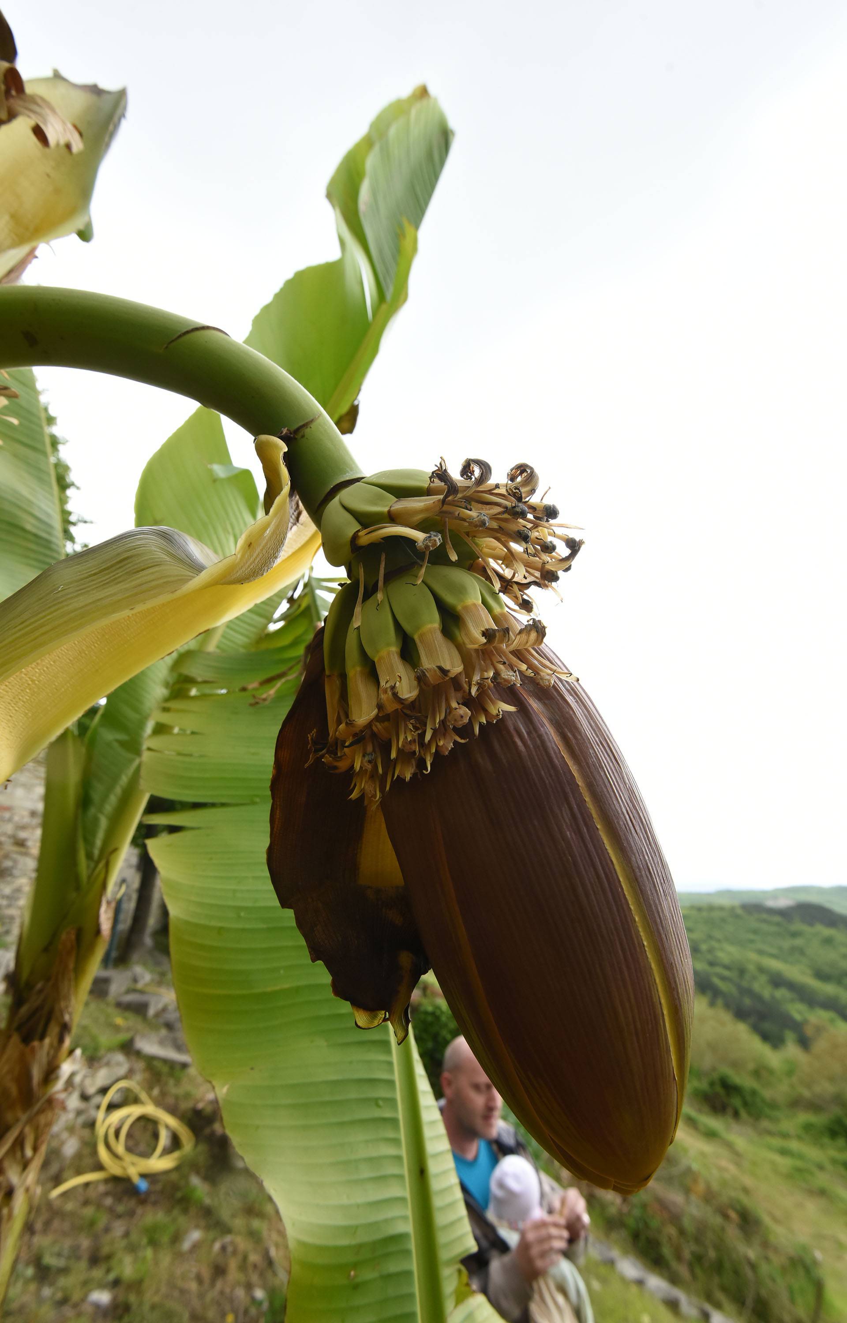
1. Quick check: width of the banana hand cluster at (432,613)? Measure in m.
0.121 m
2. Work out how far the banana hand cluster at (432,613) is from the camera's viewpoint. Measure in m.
0.344 m
